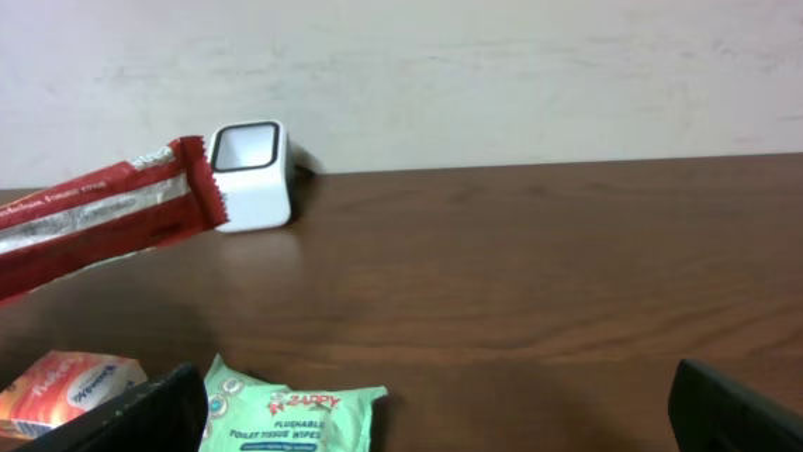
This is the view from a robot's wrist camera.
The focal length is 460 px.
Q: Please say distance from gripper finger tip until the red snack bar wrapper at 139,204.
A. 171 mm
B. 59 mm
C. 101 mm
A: A
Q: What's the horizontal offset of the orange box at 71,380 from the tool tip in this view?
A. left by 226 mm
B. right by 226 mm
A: A
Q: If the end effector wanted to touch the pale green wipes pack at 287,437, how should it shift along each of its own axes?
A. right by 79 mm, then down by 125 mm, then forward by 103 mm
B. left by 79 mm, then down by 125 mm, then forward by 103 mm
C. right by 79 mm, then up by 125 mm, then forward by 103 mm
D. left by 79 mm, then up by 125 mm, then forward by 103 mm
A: B
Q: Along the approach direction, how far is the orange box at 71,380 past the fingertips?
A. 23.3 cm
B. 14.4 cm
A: B
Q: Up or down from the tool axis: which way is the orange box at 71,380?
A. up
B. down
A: B
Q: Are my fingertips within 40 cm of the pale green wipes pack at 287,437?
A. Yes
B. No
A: A
